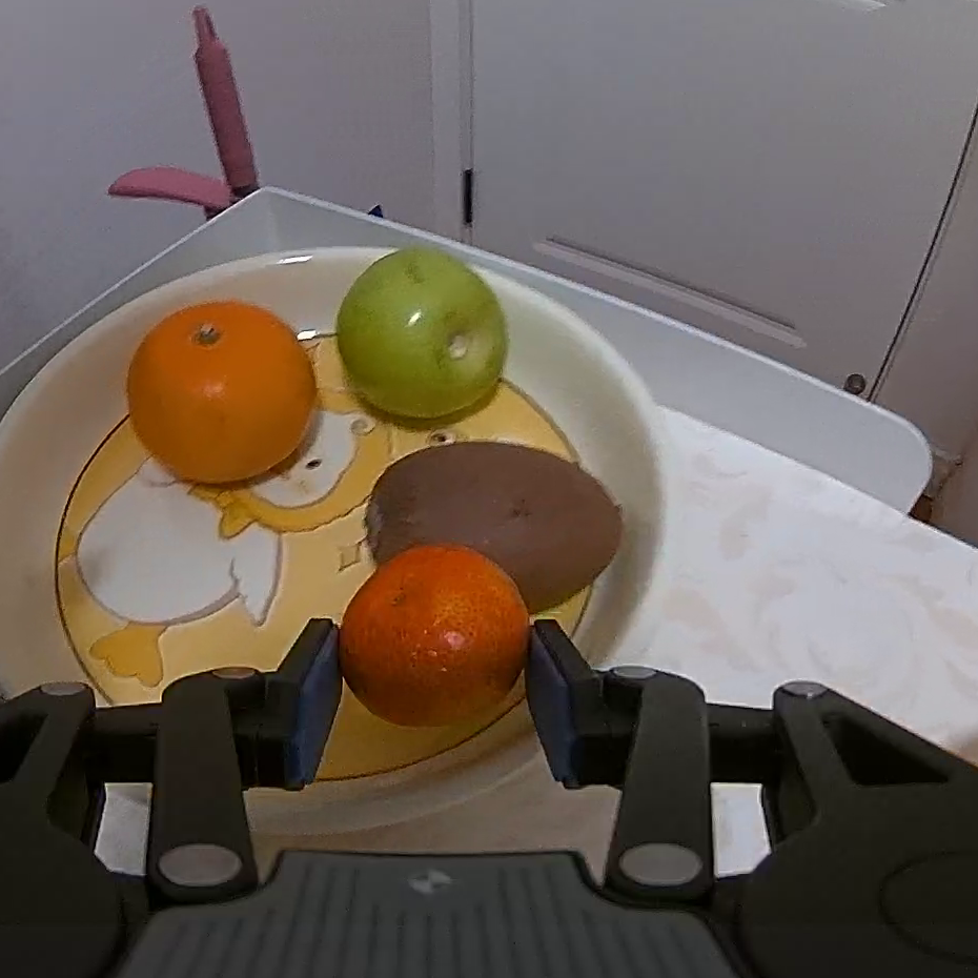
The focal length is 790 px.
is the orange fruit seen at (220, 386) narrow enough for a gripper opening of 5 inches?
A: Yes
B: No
A: Yes
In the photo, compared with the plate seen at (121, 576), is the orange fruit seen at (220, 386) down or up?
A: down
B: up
B: up
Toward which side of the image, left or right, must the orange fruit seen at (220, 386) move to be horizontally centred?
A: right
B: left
A: right
